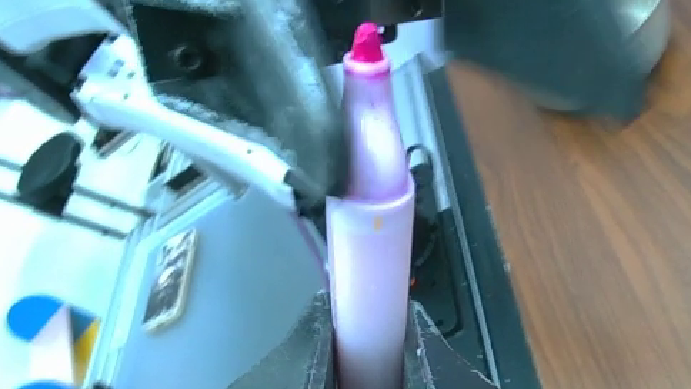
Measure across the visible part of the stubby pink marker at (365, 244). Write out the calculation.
Physical size ~ 1.4 cm
Edges: (329, 242), (410, 247)
Size in the image = sqrt((410 - 329)**2 + (247 - 242)**2) = 81 px
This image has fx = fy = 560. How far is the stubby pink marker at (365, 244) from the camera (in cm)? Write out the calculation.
Distance = focal length * physical size / size in the image = 560 * 1.4 / 81 = 9.7 cm
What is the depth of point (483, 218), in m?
0.499
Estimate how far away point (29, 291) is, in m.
2.266
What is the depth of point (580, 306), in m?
0.398
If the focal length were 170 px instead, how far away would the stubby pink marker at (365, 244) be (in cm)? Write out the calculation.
Distance = focal length * physical size / size in the image = 170 * 1.4 / 81 = 2.9 cm
